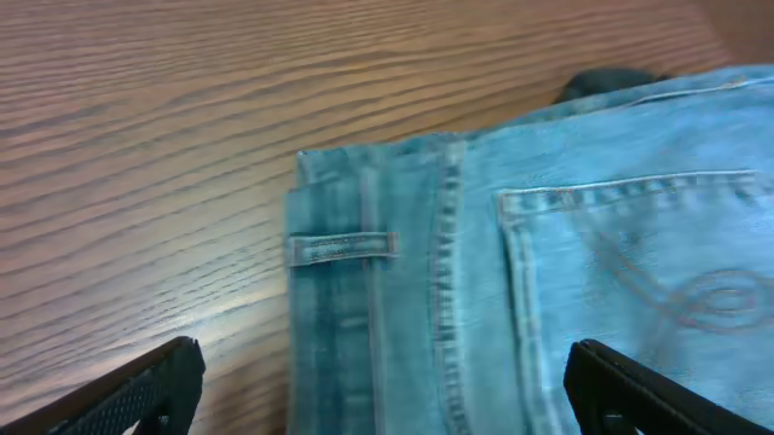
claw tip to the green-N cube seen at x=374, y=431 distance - Not in view
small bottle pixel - Small bottle not visible
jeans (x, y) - x=532, y=290
